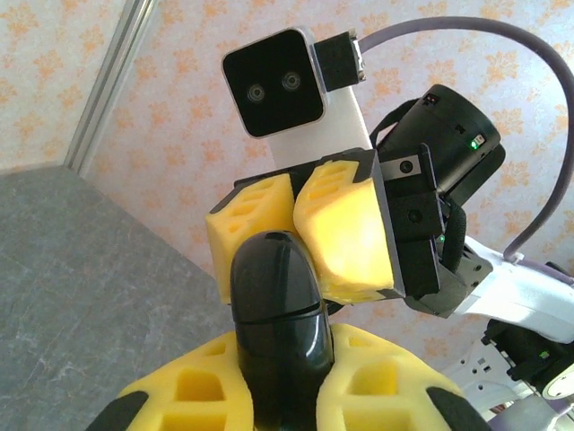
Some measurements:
Give me the depth of the black charging case near <273, 287>. Use centimeters. Around 7.4 cm
The spot at pixel <64, 182> vs the spot at pixel <345, 111>: how much deeper into the scene is the first? Use centimeters. Around 57.8 cm
At what distance from the camera does the counter near <73, 270> appear? Use centimeters. Around 58.0 cm
